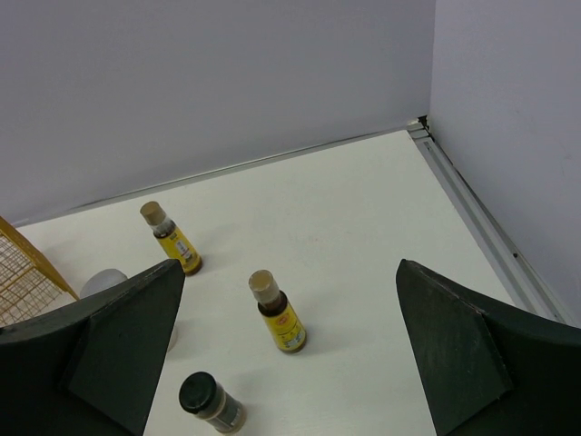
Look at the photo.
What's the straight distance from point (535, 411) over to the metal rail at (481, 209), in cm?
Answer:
61.3 cm
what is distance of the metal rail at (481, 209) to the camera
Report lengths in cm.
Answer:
60.5 cm
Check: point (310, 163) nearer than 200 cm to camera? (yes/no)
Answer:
yes
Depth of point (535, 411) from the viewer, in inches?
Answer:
2.6 in
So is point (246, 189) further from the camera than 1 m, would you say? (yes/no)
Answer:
no
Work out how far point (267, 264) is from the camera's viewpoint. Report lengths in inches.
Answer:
23.1 in
